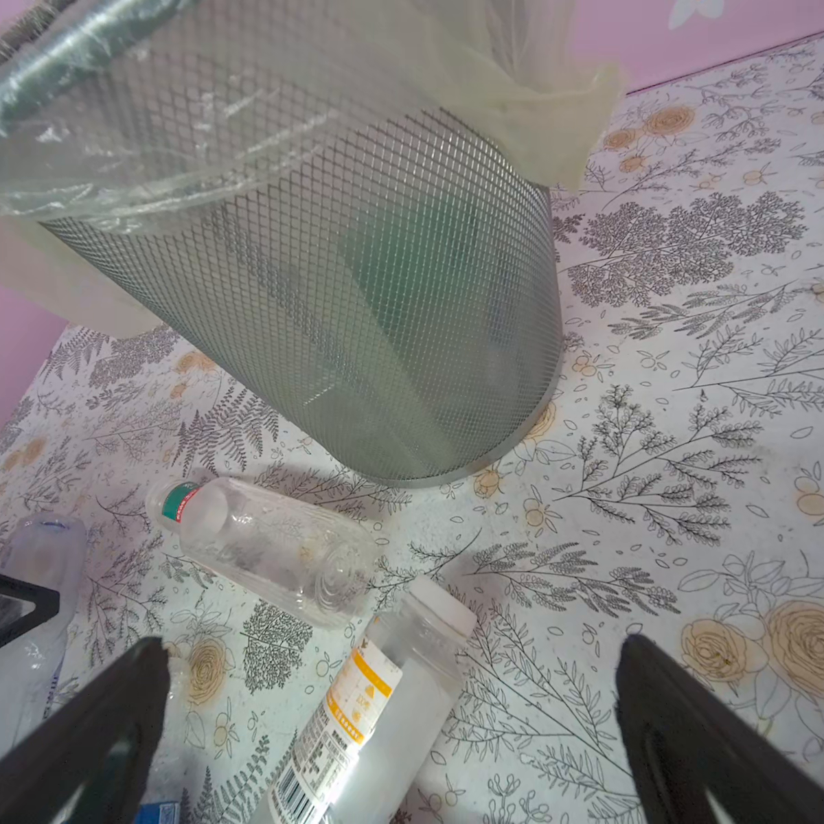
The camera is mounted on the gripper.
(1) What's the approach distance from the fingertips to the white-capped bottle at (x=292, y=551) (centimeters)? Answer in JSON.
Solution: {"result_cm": 19.7}
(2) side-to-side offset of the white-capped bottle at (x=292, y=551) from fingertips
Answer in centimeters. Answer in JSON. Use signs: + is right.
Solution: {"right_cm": -7.6}
